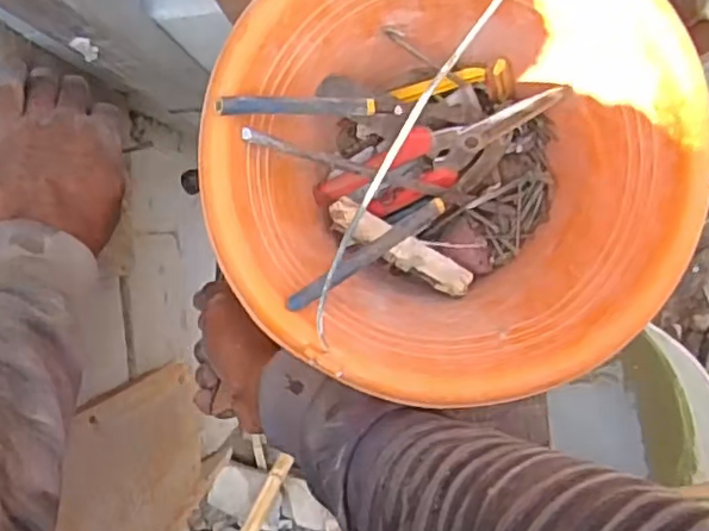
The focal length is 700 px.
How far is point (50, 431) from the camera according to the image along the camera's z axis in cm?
32.6

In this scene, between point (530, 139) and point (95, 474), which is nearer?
point (530, 139)

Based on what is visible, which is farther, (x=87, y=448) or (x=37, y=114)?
(x=87, y=448)

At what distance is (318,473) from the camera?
0.420m

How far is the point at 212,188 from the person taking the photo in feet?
1.219

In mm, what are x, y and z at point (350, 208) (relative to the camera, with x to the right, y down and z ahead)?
(-3, -39, 481)

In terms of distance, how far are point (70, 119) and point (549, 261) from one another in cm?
32.8

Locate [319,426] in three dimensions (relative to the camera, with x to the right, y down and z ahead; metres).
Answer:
(-0.021, 0.099, 0.428)

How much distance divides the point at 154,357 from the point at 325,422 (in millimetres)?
410

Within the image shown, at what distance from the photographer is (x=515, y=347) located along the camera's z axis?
0.382 m

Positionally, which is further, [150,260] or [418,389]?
[150,260]

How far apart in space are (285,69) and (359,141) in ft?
0.416

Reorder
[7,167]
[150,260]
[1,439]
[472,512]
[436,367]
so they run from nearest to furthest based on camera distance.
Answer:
[1,439]
[472,512]
[436,367]
[7,167]
[150,260]

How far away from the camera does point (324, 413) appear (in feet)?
1.411

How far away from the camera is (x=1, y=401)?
31.3 centimetres

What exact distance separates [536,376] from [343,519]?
5.73 inches

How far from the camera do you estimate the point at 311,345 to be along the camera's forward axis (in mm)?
363

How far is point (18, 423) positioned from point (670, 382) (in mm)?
2635

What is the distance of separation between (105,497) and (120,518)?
0.041 m

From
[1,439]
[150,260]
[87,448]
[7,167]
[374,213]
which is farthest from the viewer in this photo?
[150,260]

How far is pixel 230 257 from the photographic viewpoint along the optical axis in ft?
1.214

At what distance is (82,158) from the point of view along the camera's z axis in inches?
17.45

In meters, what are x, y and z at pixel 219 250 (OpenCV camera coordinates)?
(-0.072, -0.008, 0.371)
